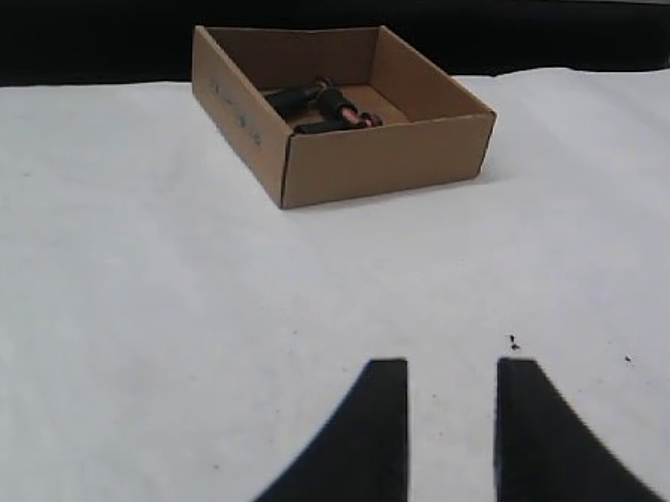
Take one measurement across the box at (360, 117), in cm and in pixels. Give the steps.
Physical size ≈ 18.7 cm
Opposite edges: (209, 116), (496, 119)
Size in the image = √((496 − 209)² + (119 − 116)²) = 287 px
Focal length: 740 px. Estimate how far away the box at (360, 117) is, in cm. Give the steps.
Depth = focal length × physical size ÷ size in the image = 740 × 18.7 ÷ 287 = 48.2 cm
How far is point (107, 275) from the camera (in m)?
0.35
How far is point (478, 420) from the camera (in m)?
0.32
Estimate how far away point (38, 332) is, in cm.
31.2
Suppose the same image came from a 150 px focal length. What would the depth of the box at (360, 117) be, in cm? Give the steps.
Depth = focal length × physical size ÷ size in the image = 150 × 18.7 ÷ 287 = 9.8 cm
